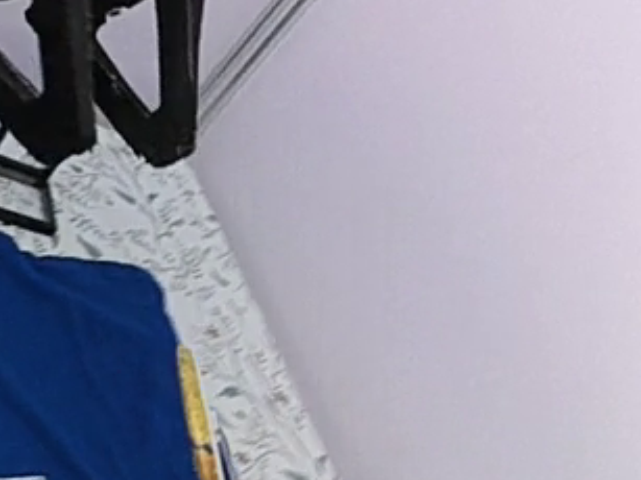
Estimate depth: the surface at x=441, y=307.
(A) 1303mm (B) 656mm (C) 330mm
(B) 656mm
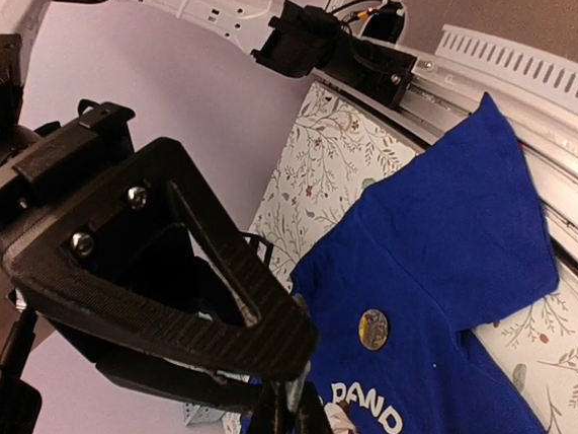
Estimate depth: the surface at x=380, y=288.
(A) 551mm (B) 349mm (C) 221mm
(B) 349mm
